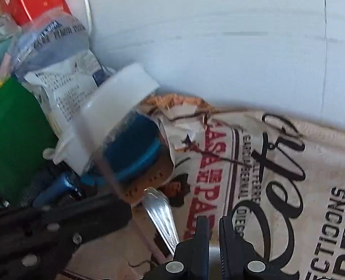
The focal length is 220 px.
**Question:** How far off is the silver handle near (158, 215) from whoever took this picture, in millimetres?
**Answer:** 149

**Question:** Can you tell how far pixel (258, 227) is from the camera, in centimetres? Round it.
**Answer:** 24

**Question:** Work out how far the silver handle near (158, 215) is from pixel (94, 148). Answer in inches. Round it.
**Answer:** 6

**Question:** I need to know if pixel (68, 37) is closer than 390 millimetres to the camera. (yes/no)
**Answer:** Yes.

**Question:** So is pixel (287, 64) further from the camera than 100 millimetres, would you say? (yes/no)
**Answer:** Yes.

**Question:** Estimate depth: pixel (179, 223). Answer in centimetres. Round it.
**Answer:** 28

